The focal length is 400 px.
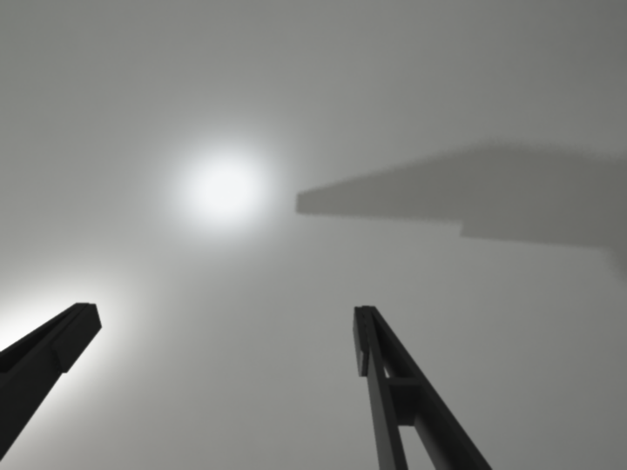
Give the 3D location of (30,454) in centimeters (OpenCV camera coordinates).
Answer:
(-16.5, 12.8, 23.3)

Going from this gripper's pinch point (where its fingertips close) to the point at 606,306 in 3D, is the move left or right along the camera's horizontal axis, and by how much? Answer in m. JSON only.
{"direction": "right", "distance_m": 0.116}

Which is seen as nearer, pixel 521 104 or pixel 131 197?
pixel 521 104

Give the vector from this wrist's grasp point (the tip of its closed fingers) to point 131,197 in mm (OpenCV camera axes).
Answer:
(-53, -35, 66)

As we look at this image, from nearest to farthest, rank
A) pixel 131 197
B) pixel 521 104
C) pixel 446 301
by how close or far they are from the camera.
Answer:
pixel 521 104 → pixel 446 301 → pixel 131 197

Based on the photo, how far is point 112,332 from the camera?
18.8 cm

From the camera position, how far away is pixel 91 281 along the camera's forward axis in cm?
18.1

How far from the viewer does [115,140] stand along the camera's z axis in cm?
15.7

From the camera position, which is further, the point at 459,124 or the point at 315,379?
the point at 315,379

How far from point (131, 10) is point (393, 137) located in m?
0.102

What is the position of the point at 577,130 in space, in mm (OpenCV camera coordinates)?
(77, -30, 117)

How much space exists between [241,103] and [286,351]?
9.9 centimetres

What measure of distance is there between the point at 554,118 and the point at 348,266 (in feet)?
0.262

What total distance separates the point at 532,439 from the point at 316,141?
13.6cm

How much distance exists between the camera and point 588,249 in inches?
4.94

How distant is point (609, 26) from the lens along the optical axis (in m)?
0.108

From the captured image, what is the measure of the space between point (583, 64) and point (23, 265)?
23.5 cm

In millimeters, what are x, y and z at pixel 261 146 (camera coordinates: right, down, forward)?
(-18, -32, 142)

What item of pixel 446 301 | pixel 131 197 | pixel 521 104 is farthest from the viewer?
pixel 131 197

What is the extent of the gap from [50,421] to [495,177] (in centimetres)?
25.3

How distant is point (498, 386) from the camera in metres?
0.147

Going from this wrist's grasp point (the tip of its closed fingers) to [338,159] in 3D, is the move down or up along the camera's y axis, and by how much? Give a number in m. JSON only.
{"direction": "up", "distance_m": 0.045}

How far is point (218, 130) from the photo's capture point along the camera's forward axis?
0.145 meters

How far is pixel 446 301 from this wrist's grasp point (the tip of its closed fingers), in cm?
8.2

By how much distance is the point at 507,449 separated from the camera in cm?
15.4

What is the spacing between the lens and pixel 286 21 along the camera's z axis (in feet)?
0.420
